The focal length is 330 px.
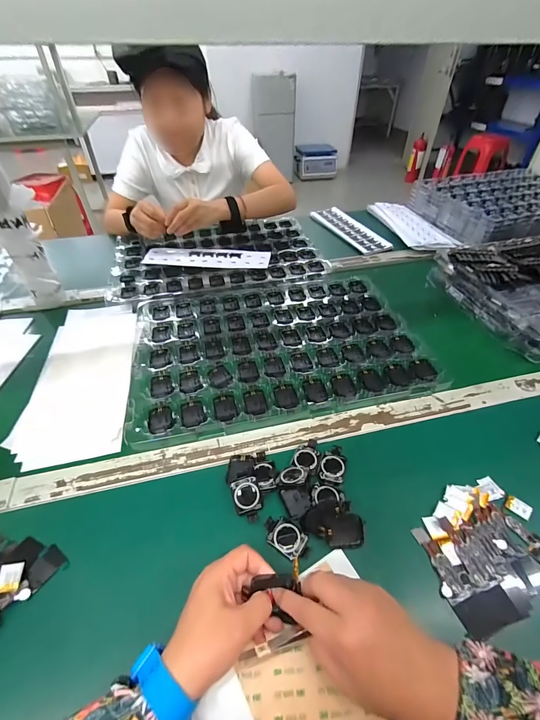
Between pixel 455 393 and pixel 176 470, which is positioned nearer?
pixel 176 470

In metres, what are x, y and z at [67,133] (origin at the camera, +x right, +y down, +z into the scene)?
(-1.353, -1.515, 2.184)

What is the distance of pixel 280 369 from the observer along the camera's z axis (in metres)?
0.535

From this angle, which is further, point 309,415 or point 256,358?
point 256,358

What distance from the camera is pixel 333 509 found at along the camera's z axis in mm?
367

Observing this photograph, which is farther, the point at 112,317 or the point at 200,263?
the point at 200,263

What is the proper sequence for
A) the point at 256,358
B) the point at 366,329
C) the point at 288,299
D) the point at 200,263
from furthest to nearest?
the point at 200,263 > the point at 288,299 > the point at 366,329 > the point at 256,358

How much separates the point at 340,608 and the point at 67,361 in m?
0.540

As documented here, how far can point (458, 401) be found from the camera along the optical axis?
49.9 centimetres

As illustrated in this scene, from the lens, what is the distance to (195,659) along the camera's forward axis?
239 mm

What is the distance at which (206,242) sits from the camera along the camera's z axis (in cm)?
84.9

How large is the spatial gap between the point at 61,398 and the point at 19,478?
138mm

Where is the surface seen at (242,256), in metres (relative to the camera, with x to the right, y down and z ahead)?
(-0.067, -0.250, 0.786)

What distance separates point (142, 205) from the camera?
29.25 inches

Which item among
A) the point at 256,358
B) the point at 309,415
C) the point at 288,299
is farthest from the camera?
the point at 288,299

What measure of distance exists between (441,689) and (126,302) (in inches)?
27.69

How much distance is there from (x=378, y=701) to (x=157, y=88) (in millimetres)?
1030

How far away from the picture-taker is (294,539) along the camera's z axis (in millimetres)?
352

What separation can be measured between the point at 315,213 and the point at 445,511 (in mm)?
900

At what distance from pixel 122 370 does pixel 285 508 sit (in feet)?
1.150

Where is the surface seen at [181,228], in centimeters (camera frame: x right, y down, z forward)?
(-20.6, -30.4, 75.4)

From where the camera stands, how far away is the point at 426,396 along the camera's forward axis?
50.1cm

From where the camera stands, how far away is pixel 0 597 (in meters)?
0.314
